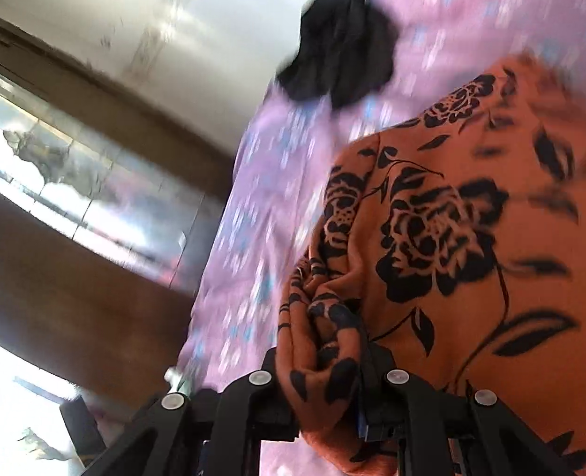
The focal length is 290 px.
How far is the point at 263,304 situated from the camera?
39.3 cm

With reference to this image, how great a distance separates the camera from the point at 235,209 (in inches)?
26.87

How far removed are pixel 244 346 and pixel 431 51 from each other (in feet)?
1.744

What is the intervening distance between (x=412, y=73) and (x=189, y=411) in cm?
47.4

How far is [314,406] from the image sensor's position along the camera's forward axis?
7.0 cm

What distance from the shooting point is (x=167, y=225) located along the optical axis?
3.053 ft

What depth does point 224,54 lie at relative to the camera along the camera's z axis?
846mm

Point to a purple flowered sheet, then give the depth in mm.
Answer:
(254,215), 572 mm

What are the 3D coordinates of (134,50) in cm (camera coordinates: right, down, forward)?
(-64.4, -72.9, 82.8)

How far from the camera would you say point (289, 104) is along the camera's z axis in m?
0.668

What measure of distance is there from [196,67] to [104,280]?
2.625ft

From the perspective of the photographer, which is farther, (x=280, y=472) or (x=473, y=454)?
(x=280, y=472)

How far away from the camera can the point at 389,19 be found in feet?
1.378

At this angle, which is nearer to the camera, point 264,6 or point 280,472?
point 280,472

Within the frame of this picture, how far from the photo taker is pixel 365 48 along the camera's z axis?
0.431 meters

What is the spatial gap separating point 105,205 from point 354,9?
0.889 m

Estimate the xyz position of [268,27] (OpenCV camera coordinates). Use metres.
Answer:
(-0.097, -0.663, 0.735)

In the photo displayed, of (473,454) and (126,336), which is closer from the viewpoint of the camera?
(473,454)
